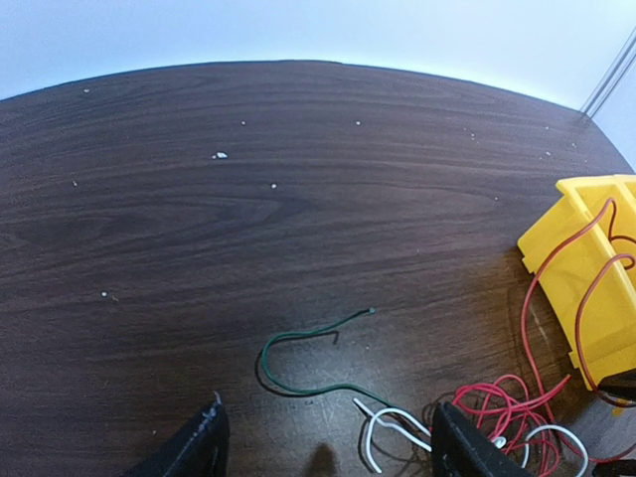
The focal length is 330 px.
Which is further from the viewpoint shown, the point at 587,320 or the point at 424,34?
the point at 424,34

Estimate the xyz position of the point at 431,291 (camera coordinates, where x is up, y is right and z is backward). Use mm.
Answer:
(-30, 73, -223)

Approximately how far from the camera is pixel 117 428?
0.14 m

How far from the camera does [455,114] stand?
1.207 feet

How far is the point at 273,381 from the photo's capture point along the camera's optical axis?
17.3 centimetres

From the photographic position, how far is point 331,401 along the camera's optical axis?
17.2 centimetres

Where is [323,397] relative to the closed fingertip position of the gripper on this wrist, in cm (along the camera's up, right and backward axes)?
(-3.0, -0.3, -8.0)

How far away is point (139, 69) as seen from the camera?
342 millimetres

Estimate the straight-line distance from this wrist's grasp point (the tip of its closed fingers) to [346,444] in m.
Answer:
0.09

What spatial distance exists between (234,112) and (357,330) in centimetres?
22.8

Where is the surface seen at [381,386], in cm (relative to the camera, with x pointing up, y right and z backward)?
(-8.0, 3.2, -18.2)

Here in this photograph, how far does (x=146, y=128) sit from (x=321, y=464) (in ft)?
0.98

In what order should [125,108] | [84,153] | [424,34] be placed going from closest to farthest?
1. [84,153]
2. [125,108]
3. [424,34]

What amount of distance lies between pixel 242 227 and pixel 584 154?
53.4 centimetres

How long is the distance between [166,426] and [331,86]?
0.35m

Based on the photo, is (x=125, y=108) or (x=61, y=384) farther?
(x=125, y=108)

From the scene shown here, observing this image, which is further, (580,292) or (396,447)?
(580,292)

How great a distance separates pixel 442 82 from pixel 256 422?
462mm

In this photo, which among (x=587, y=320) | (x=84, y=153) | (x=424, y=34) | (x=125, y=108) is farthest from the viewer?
(x=424, y=34)

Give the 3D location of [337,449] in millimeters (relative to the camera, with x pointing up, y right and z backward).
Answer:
(-108, 6, -158)

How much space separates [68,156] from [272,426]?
10.96 inches

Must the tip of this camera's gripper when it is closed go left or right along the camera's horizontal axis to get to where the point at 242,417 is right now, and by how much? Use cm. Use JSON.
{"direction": "left", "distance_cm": 4.5}

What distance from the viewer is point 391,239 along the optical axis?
241mm

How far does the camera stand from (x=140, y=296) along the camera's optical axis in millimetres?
183

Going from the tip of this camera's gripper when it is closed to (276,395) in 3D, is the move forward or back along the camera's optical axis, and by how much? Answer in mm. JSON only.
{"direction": "forward", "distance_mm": 76}

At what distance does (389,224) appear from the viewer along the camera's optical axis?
0.25 metres

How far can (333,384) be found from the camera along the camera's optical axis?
17.8cm
